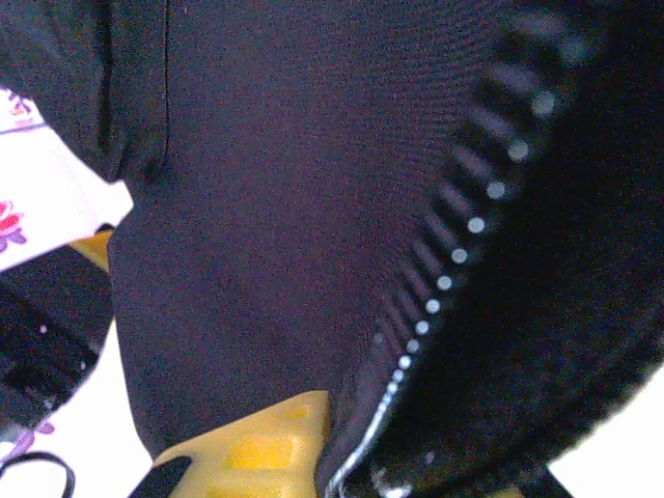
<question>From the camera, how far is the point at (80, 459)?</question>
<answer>22.0 inches</answer>
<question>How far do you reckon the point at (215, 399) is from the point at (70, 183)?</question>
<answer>25.0 inches</answer>
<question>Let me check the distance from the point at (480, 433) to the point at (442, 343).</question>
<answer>0.6 inches</answer>
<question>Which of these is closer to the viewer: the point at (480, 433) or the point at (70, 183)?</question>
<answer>the point at (480, 433)</answer>
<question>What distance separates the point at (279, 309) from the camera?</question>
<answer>5.9 inches</answer>
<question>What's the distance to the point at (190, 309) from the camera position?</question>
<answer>7.0 inches</answer>
